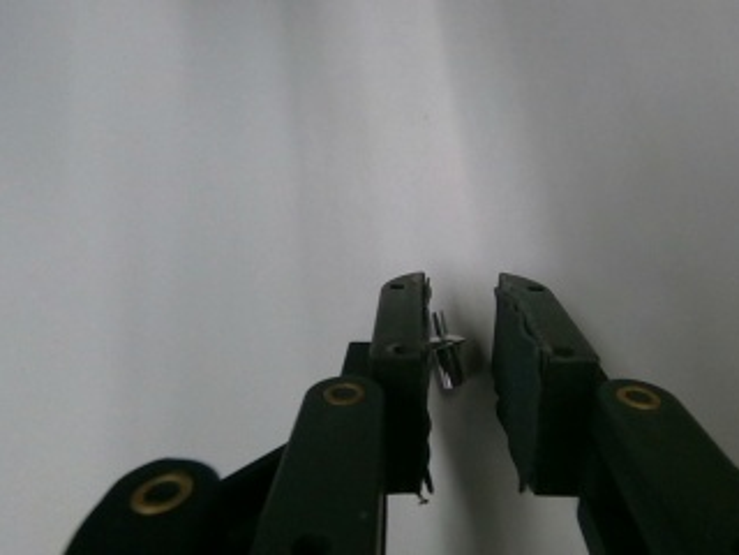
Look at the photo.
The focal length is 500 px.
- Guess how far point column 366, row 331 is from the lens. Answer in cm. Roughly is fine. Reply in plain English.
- Relative to the camera, point column 366, row 331 sits at a depth of 12 cm.
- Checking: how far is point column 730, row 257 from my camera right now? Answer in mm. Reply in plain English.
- The estimated depth of point column 730, row 257 from the camera is 112 mm.
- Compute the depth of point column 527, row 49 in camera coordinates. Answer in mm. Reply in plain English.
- Along the camera's viewing axis, point column 527, row 49 is 138 mm out.
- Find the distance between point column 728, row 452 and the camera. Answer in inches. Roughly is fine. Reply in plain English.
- From where the picture was taken, point column 728, row 452 is about 4 in away.
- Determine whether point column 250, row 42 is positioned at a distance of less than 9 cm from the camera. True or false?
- false
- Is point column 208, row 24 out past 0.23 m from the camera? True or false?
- false
